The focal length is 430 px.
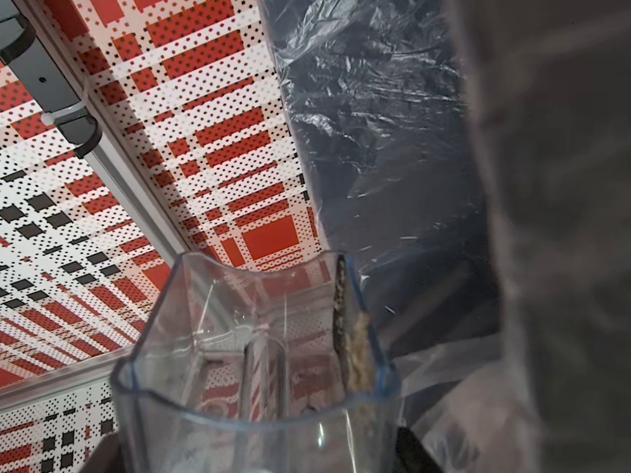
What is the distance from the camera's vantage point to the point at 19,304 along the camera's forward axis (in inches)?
20.81

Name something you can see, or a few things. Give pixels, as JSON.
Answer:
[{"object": "clear pencil sharpener tray", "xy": [259, 422]}]

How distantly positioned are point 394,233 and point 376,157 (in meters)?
0.041

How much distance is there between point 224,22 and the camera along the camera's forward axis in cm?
35.2

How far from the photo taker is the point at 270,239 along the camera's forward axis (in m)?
0.599

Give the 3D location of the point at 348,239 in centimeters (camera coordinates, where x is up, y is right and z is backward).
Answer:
(-0.1, 1.6, -23.7)

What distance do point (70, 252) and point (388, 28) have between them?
0.441 metres

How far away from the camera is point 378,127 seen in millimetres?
238

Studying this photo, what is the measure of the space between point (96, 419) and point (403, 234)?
68.5cm

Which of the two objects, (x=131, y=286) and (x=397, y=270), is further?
(x=131, y=286)

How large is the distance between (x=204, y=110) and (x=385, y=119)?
230 millimetres

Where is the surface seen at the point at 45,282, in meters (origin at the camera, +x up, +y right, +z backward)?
(-0.055, -0.354, -0.511)

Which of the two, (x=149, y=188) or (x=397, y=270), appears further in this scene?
(x=149, y=188)

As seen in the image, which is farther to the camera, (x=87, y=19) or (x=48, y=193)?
(x=48, y=193)

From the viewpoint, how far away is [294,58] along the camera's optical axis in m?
0.226

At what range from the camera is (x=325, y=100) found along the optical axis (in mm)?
236

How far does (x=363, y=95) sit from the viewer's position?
0.234 m

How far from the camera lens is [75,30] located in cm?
30.6
